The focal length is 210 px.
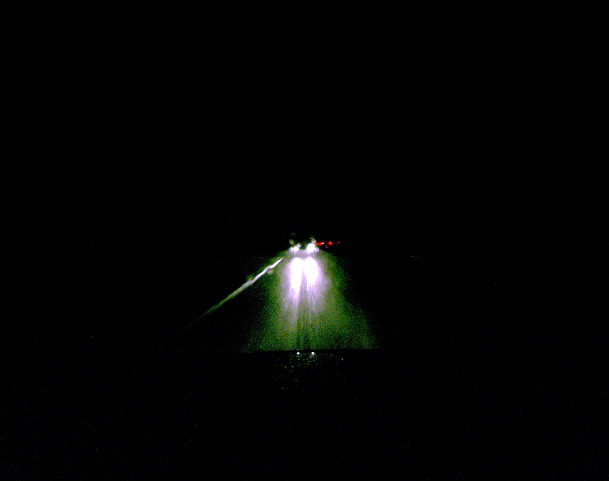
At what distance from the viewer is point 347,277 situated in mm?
9225

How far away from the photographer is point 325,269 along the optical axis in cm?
1235

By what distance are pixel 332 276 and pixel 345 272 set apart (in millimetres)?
1294

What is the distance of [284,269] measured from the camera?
12.6 meters

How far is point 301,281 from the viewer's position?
8.77 meters

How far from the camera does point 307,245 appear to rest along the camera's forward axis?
77.3ft

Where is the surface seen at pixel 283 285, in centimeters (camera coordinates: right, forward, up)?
(-85, 808, -162)

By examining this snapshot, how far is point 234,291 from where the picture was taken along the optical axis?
6.78 m

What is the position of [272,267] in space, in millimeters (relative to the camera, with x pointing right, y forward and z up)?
(-2060, 13453, -1571)

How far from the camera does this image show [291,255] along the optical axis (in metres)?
24.5

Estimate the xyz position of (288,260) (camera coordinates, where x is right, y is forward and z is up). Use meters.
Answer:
(-1.48, 18.48, -1.51)

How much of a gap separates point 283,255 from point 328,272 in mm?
11809

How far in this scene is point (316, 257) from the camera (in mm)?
21083

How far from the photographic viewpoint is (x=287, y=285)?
8.08 m

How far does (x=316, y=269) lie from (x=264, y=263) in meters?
4.29
